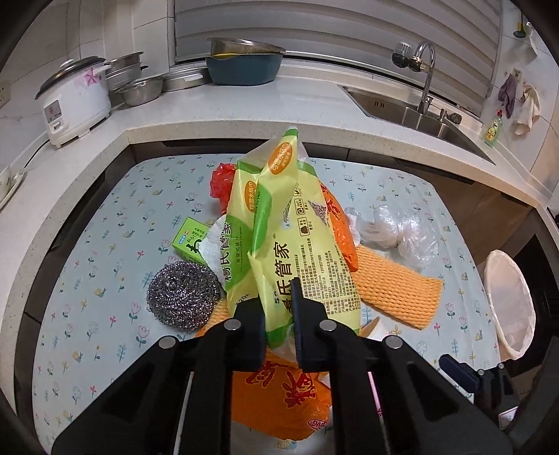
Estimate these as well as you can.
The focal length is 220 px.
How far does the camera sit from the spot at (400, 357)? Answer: 0.06 metres
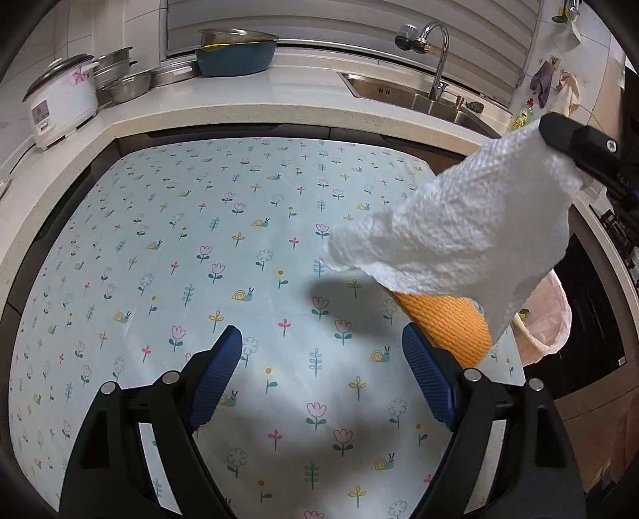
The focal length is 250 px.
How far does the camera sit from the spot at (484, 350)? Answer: 0.19 metres
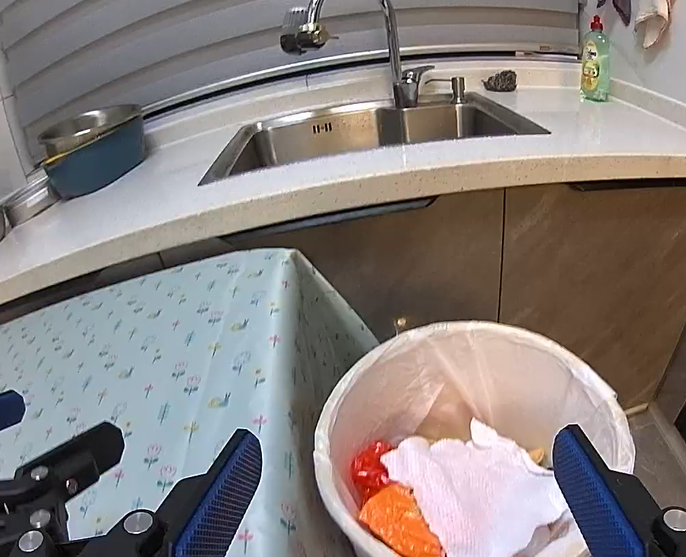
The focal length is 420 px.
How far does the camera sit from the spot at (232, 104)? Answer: 1.00 metres
